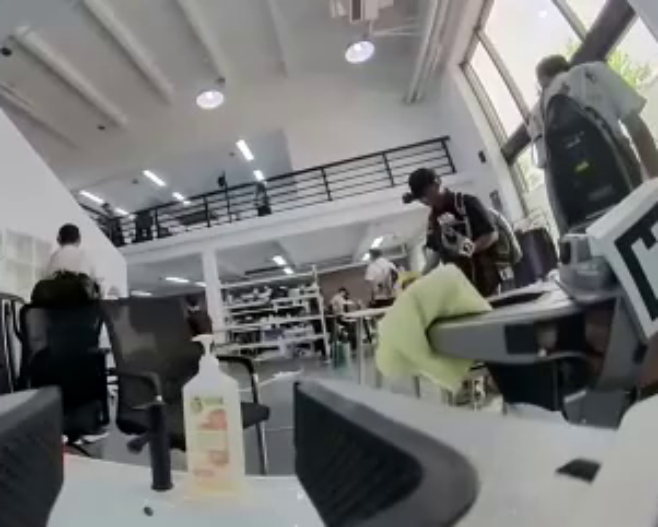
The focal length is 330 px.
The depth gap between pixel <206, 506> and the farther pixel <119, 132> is 17.3 feet.
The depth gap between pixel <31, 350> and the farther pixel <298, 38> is 13.6 feet.
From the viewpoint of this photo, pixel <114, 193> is 20.0 feet away.
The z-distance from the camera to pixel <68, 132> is 16.7 feet.
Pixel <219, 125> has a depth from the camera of 20.0 feet.
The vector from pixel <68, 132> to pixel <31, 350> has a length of 20.7 feet.
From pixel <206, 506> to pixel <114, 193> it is 24.3 feet.
